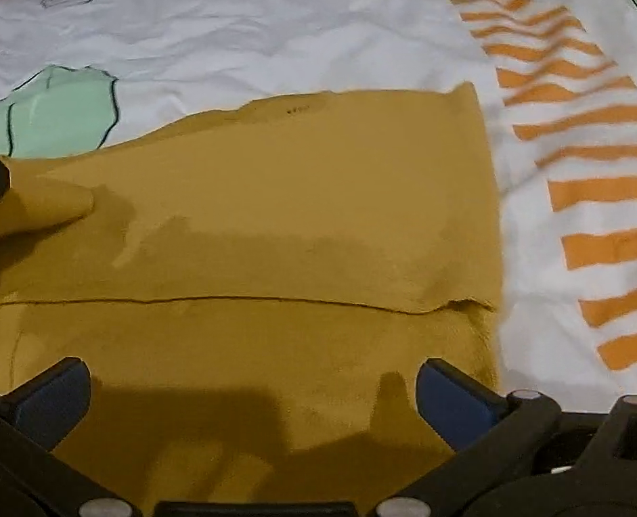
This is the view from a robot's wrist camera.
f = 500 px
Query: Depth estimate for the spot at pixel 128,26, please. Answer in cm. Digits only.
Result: 44.4
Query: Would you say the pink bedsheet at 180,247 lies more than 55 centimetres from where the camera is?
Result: Pink bedsheet not found.
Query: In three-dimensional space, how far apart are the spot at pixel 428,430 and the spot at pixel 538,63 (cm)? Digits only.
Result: 26.2
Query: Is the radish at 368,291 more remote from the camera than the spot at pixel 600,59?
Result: Radish not visible.
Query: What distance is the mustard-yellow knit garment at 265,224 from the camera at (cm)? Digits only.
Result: 22.3
